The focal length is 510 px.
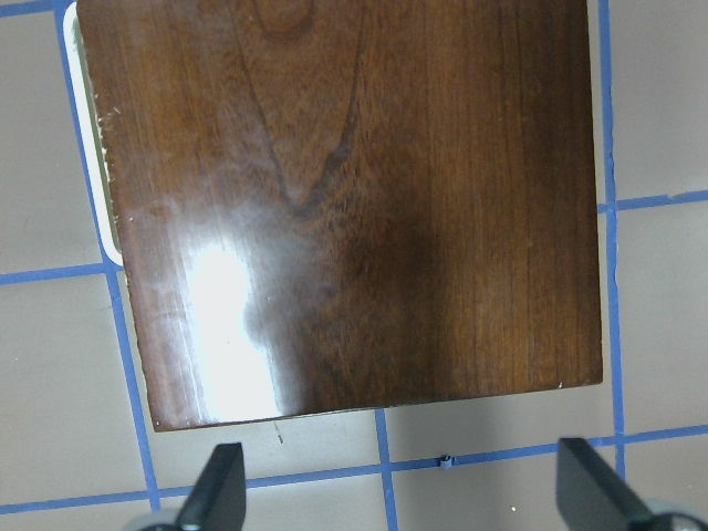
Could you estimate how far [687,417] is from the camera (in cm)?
53.0

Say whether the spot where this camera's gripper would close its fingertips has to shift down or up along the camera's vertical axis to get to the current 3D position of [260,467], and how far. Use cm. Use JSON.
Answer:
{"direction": "down", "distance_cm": 14.9}

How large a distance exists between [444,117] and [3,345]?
48.7 cm

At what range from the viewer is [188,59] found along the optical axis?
10.34 inches

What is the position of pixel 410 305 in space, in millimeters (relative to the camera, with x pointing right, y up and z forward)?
(30, -21, 285)

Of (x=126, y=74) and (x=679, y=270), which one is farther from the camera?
(x=679, y=270)

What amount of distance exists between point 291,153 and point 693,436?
52.3 cm

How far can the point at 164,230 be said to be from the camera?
0.904 ft

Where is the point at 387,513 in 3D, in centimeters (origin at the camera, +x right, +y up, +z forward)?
(3.2, -25.9, 53.9)

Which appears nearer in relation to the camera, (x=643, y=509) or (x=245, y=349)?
(x=643, y=509)

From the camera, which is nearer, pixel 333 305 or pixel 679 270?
pixel 333 305

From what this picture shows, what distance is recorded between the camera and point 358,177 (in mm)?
273

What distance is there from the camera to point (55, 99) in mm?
471

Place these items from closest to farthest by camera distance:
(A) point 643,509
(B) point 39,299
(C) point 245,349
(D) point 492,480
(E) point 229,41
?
(A) point 643,509 → (E) point 229,41 → (C) point 245,349 → (B) point 39,299 → (D) point 492,480

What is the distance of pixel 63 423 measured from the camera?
1.703 feet

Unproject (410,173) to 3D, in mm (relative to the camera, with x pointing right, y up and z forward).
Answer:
(29, 50, 273)

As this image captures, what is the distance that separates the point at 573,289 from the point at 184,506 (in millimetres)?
236

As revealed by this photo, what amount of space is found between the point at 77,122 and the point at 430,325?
391 mm

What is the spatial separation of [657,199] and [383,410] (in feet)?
1.11

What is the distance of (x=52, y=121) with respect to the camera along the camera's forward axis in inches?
18.66

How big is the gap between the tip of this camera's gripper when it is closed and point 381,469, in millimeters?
400

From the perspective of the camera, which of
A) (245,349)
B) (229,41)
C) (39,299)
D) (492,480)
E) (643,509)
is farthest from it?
(492,480)

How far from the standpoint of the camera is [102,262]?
1.623 feet

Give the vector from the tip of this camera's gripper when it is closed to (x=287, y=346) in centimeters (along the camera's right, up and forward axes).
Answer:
(-5.2, 1.3, 12.7)

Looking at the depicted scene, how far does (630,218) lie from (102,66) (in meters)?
0.46

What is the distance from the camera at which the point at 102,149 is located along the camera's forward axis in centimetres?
27.0

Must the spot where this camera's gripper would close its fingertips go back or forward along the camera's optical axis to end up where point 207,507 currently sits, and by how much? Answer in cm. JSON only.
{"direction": "back", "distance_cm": 4.7}
